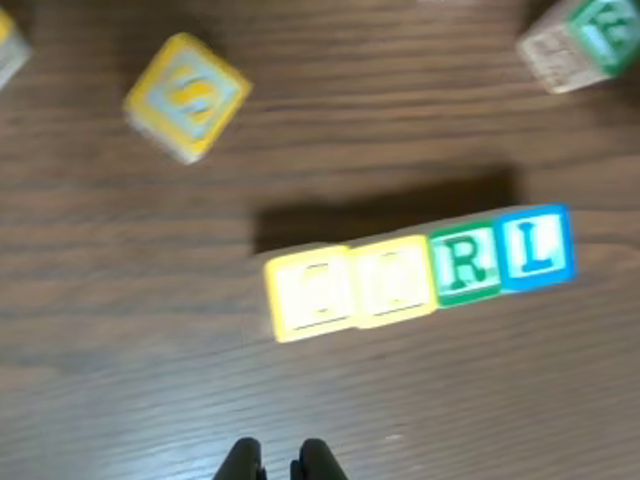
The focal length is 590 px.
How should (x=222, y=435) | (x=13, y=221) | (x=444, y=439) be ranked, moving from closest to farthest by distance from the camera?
(x=13, y=221), (x=222, y=435), (x=444, y=439)

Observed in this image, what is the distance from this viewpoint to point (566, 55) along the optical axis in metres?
0.247

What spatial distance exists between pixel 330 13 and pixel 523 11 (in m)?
0.088

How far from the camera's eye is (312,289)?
0.207m

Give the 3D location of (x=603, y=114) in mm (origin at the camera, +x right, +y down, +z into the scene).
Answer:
(127, -56, 277)

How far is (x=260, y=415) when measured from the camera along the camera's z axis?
0.234m

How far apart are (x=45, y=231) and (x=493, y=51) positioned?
198mm

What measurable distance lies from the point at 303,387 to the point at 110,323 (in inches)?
3.20

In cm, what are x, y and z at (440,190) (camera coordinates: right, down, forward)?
(5.1, -2.1, 25.4)

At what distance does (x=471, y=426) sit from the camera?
26.2 centimetres

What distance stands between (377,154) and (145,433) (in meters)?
0.146

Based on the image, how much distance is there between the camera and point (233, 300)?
0.230 m

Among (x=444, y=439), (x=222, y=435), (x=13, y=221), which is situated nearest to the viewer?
(x=13, y=221)

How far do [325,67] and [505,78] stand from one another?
0.081 metres

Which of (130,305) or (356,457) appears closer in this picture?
(130,305)

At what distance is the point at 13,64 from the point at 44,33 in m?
0.018

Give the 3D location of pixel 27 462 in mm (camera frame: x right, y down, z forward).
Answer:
(-110, 84, 208)

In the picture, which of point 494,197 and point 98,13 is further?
point 494,197

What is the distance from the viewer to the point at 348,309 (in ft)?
0.695

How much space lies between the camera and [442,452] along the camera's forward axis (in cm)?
25.8

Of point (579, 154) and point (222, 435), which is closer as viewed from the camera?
point (222, 435)

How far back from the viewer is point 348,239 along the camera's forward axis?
0.243 m

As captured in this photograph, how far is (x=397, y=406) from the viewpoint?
0.252m
